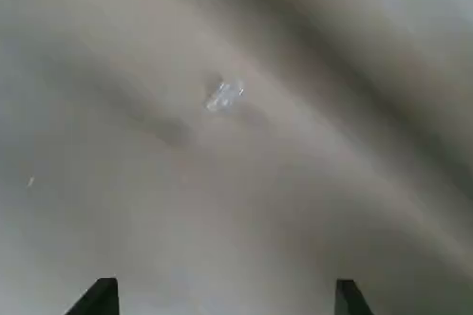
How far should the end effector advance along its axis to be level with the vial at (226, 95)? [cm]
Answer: 36.5 centimetres from the fingertips.
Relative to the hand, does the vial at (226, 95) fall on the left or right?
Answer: Hmm, left.
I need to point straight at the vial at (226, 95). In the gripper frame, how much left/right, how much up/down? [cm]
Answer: Shift 2.8 centimetres left and 10.2 centimetres up.
